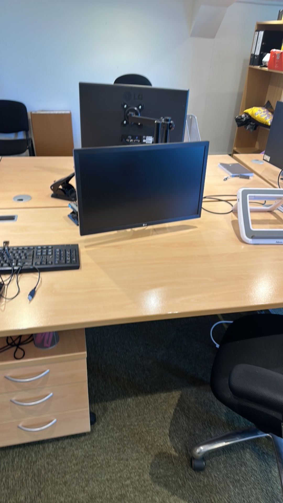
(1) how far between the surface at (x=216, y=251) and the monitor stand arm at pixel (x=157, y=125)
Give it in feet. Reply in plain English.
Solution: 2 ft
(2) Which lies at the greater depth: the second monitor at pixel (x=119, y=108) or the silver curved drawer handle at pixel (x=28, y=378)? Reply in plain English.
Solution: The second monitor is the farther one.
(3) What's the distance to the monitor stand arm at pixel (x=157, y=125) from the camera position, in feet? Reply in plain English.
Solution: Estimated at 6 ft.
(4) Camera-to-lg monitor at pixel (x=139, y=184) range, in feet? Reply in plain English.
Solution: It's about 5 ft away.
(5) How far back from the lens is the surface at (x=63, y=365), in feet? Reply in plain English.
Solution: 5 ft from the camera.
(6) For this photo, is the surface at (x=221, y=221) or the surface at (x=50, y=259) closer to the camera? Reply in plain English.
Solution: It looks like the surface at (x=50, y=259) is nearer.
